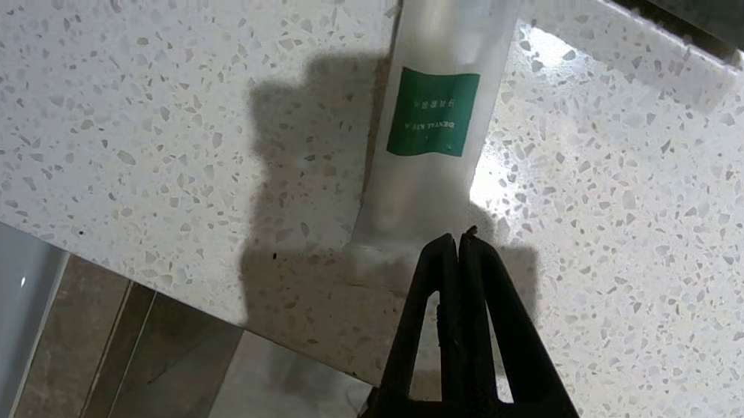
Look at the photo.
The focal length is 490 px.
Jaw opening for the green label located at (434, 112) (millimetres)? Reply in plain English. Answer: The estimated width of the green label located at (434, 112) is 25 millimetres.
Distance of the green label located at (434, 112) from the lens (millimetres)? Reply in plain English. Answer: The z-distance from the camera to the green label located at (434, 112) is 157 millimetres.
